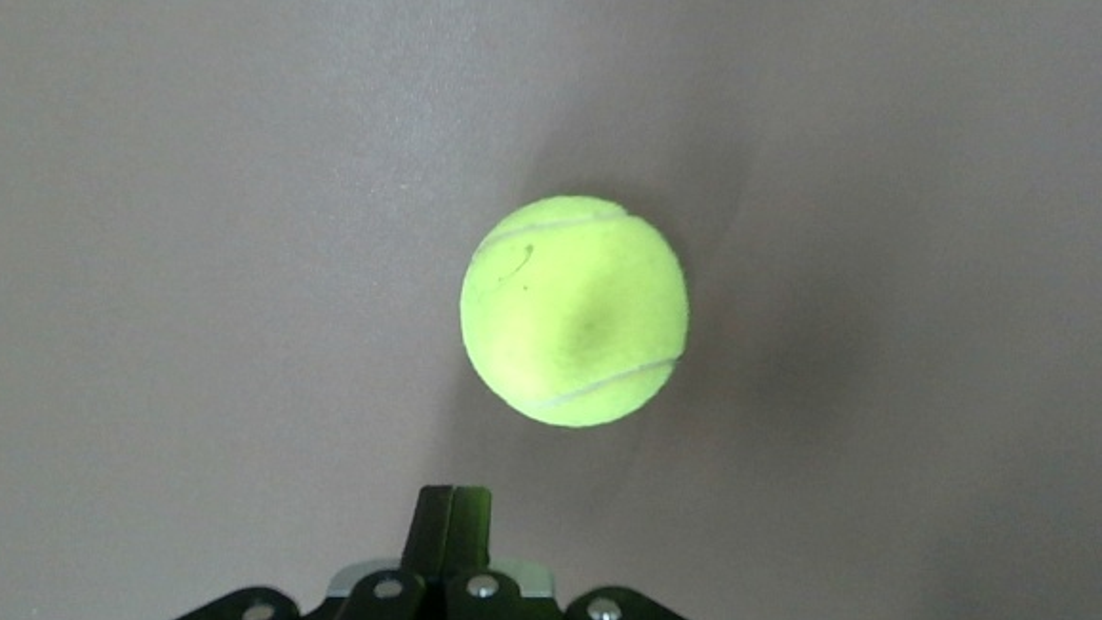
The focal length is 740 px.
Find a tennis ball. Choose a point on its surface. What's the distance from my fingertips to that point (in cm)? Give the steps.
Where the fingertips would meet: at (452, 528), depth ≈ 16.4 cm
Tennis ball: at (575, 293), depth ≈ 20.4 cm
Ahead = object depth − fingertip depth = 20.4 − 16.4 = 4.0 cm
Right of the fingertips ≈ 3.1 cm
Down from the fingertips ≈ -5.0 cm
Straight-line distance = √(ahead² + right² + down²) = √(4.0² + 3.1² + (-5.0)²) = 7.1 cm
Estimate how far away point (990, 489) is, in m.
0.244
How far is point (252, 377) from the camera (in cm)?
25.6
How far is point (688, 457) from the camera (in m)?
0.250
